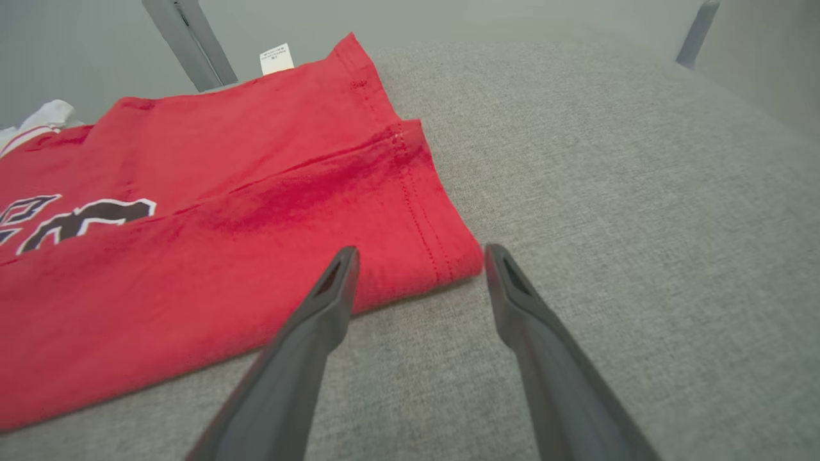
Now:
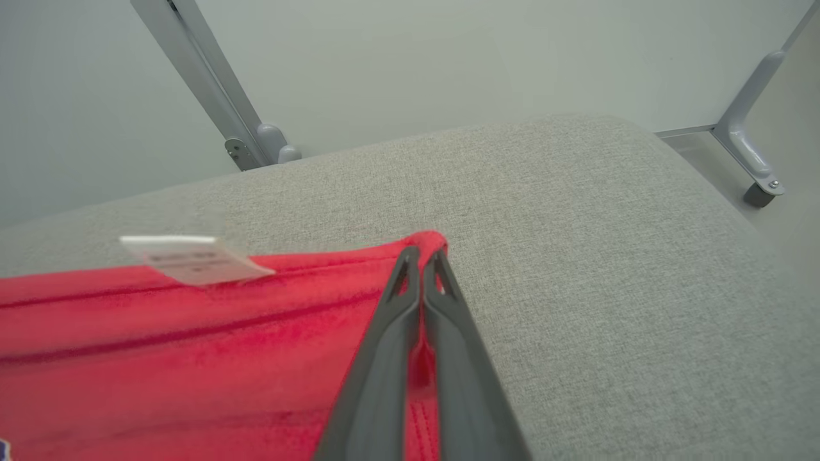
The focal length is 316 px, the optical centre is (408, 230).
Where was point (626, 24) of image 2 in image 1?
out of view
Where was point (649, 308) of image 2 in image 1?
[604, 101]
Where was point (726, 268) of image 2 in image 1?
[668, 79]
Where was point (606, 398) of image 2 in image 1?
[571, 149]
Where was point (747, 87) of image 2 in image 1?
[692, 33]
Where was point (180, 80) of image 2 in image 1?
[161, 41]
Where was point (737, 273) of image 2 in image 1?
[678, 81]
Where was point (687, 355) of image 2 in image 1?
[640, 122]
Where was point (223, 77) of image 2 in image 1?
[204, 37]
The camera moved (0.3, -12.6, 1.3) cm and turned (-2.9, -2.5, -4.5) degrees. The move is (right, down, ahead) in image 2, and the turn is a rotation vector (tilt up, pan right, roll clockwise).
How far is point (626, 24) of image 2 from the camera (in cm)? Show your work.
Match in image 1: out of view, so can't triangulate
Depth by eye: about 48.9 cm
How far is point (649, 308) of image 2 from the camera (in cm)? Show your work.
Match in image 1: (604, 101)
Lens distortion: small
Corrected for the turn = (604, 101) rotated by (2.9, 2.5, 4.5) degrees = (639, 95)
Parallax in y = 95 - 308 = -213 px
Pixels from centre = 95 - 230 = -135 px
Depth = (focal length * move down - pixels from centre * move ahead) / parallax = (316 * (-12.6) - (-135) * 1.3) / (-213) = (-3981.6 - (-175.5)) / (-213) = -3806.1 / (-213) = 17.9 cm
